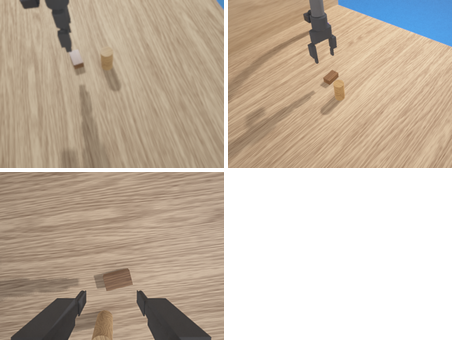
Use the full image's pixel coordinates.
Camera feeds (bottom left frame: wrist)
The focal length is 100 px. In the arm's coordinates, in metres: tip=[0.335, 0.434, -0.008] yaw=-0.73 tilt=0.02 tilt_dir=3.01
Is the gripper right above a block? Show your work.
Block: pixel (117, 279)
Where the gripper would land: (112, 277)
Gap right in the picture: about 0.012 m
Gap up in the picture: about -0.004 m
Picture right, in the arm's axes = (cos(yaw), sin(yaw)) = (cos(-0.73), sin(-0.73)) = (0.745, -0.667)
Picture up, in the arm's axes = (-sin(yaw), cos(yaw)) = (0.667, 0.745)
Move = gap right * picture right + gap up * picture up = 0.012 * (0.745, -0.667) + (-0.004) * (0.667, 0.745) = (0.006, -0.011) m
Target = tip + move = (0.335, 0.434) + (0.006, -0.011) = (0.341, 0.423) m
Distance to move = sqrt(0.006^2 + (-0.011)^2) = 0.013 m
Lined up (within 0.02 m)? 0.013 < 0.02, so yes
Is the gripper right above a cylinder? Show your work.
Cylinder: pixel (103, 326)
Where the gripper would land: (112, 277)
Gap right in the picture: about -0.015 m
Gap up in the picture: about -0.086 m
Picture right, in the arm's axes = (cos(yaw), sin(yaw)) = (cos(-0.73), sin(-0.73)) = (0.745, -0.667)
Picture up, in the arm's axes = (-sin(yaw), cos(yaw)) = (0.667, 0.745)
Move = gap right * picture right + gap up * picture up = -0.015 * (0.745, -0.667) + (-0.086) * (0.667, 0.745) = (-0.069, -0.054) m
Target = tip + move = (0.335, 0.434) + (-0.069, -0.054) = (0.266, 0.380) m
Distance to move = sqrt((-0.069)^2 + (-0.054)^2) = 0.088 m
Lined up (within 0.02 m)? 0.088 >= 0.02, so no
